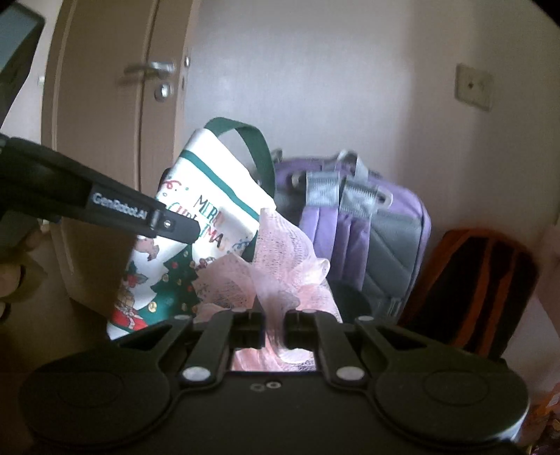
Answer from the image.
Prompt: how far the point at (x=288, y=148) from the point at (x=408, y=283)
Measure in centimeters. Format: JSON
Response: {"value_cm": 40.0}

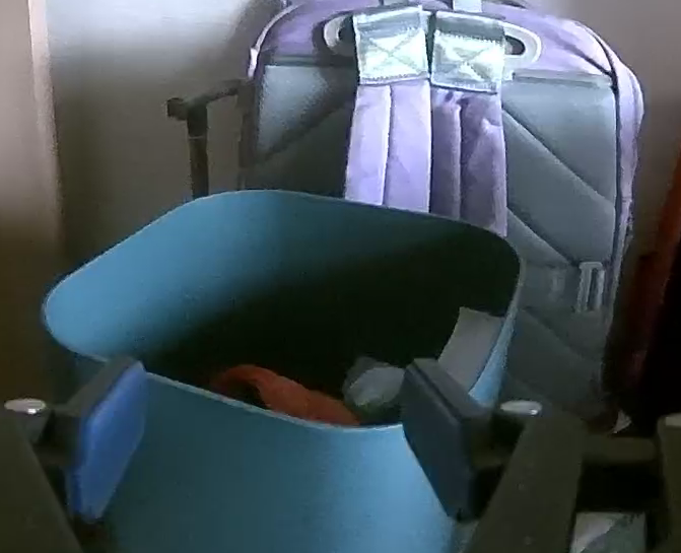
Prompt: how far the point at (x=194, y=242) from the point at (x=512, y=275)
Measure in centimeters. Format: JSON
Response: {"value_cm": 20.4}

